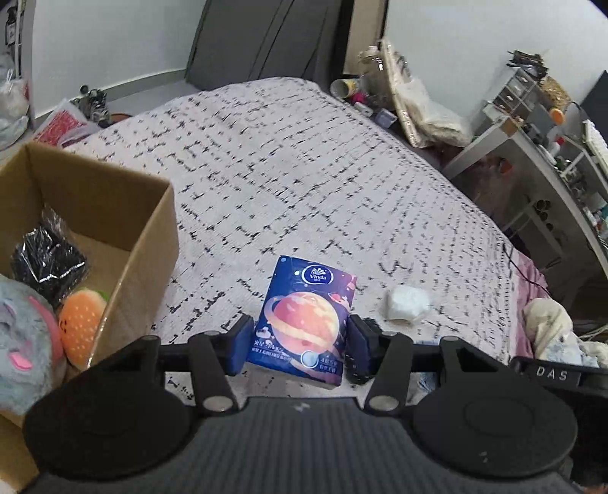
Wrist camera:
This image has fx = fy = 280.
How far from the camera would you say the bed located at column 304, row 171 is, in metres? Approximately 0.379 metres
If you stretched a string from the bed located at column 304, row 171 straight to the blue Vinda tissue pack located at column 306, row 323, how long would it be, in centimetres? Approximately 28.2 centimetres
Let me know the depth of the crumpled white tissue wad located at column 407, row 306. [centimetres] Approximately 26.8 centimetres
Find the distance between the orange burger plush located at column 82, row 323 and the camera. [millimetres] Approximately 141 millimetres
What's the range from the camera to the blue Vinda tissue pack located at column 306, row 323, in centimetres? Approximately 13.9 centimetres
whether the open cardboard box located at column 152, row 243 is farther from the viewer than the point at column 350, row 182 Nope
